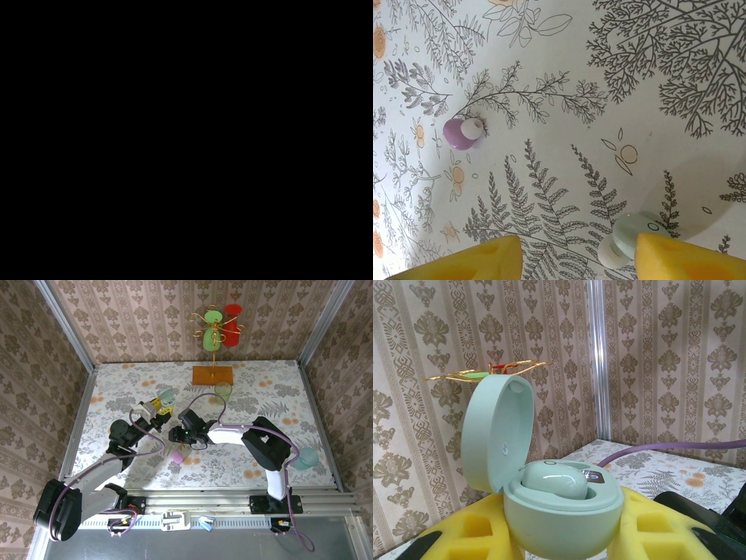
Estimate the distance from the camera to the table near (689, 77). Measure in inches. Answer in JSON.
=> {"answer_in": 3.6}
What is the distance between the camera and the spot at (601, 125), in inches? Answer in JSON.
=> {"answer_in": 4.5}
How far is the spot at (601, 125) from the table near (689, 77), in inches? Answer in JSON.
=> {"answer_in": 1.5}
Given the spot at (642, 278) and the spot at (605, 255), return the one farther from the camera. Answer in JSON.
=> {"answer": "spot at (605, 255)"}
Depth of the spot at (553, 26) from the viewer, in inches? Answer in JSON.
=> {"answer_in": 5.0}
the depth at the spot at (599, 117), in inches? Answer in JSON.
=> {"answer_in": 4.6}
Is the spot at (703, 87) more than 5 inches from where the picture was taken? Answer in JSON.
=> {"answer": false}
